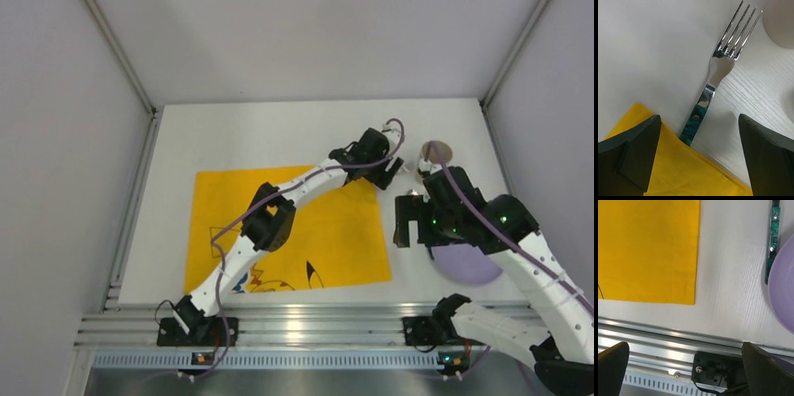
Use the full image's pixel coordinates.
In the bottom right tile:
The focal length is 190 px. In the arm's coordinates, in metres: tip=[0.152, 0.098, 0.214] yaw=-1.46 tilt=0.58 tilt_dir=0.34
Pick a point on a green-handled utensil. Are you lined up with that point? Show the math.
Green-handled utensil: at (773, 236)
Going straight down, the gripper lands at: (703, 293)
Error right in the image ≈ 0.104 m
Error up in the image ≈ 0.094 m
Image right, in the arm's axes = (cos(yaw), sin(yaw)) = (cos(-1.46), sin(-1.46)) = (0.111, -0.994)
Image up, in the arm's axes = (-sin(yaw), cos(yaw)) = (0.994, 0.111)
Move = error right × image right + error up × image up = 0.104 × (0.111, -0.994) + 0.094 × (0.994, 0.111) = (0.105, -0.093) m
Goal = tip + move = (0.152, 0.098) + (0.105, -0.093) = (0.257, 0.005) m
Length of the move = √(0.105² + (-0.093)²) = 0.140 m
Lined up (within 0.02 m)? 0.140 ≥ 0.02, so no
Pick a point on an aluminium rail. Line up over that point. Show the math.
Aluminium rail: at (631, 339)
Going straight down, the gripper lands at: (703, 293)
Error right in the image ≈ -0.147 m
Error up in the image ≈ -0.101 m
Image right, in the arm's axes = (cos(yaw), sin(yaw)) = (cos(-1.46), sin(-1.46)) = (0.111, -0.994)
Image up, in the arm's axes = (-sin(yaw), cos(yaw)) = (0.994, 0.111)
Move = error right × image right + error up × image up = -0.147 × (0.111, -0.994) + (-0.101) × (0.994, 0.111) = (-0.117, 0.135) m
Goal = tip + move = (0.152, 0.098) + (-0.117, 0.135) = (0.035, 0.233) m
Length of the move = √((-0.117)² + 0.135²) = 0.179 m
Lined up before moving (within 0.02 m)? 0.179 ≥ 0.02, so no
